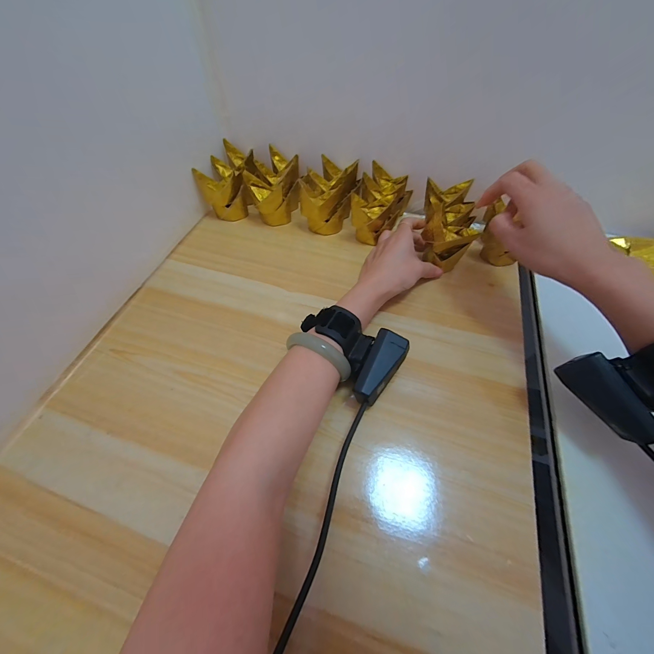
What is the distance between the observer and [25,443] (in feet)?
0.850

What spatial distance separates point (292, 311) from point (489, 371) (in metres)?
0.222

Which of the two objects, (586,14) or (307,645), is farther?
(586,14)

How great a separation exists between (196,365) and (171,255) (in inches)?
7.43

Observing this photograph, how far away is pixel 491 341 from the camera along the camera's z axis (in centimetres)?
31.4

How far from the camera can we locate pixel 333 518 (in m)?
0.225

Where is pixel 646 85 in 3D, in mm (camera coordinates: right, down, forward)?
(439, -332, 389)

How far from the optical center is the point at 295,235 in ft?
1.378

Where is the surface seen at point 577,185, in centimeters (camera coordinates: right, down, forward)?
(49.4, -27.9, 55.8)

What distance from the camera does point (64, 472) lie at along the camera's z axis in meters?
0.247

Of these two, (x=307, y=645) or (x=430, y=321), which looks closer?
(x=307, y=645)

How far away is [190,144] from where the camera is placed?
1.501ft

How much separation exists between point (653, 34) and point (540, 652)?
67.5 cm

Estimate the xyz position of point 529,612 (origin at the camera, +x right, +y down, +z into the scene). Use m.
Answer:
(0.139, 0.196, 0.194)

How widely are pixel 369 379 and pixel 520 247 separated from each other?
0.185 meters

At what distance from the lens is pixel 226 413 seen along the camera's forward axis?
27.2 centimetres

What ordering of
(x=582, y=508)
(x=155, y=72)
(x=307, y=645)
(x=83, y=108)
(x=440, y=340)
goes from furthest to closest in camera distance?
(x=155, y=72) > (x=83, y=108) > (x=440, y=340) > (x=582, y=508) > (x=307, y=645)

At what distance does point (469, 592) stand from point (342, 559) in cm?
9.2

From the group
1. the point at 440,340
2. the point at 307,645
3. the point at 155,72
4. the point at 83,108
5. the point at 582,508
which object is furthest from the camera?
the point at 155,72

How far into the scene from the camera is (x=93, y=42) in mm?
386

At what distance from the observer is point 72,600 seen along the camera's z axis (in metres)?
0.202

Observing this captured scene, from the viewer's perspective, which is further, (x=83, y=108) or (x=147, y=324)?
(x=83, y=108)

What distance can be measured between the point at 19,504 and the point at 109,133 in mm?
449
